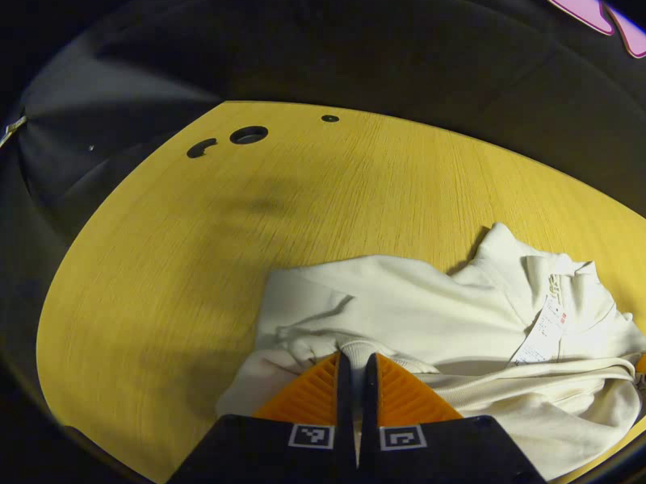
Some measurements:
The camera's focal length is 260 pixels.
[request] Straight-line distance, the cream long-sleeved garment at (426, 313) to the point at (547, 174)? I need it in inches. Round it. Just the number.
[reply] 14
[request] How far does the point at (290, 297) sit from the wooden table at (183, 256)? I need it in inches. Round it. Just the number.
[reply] 5
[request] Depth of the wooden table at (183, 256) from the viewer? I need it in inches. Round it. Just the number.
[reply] 9
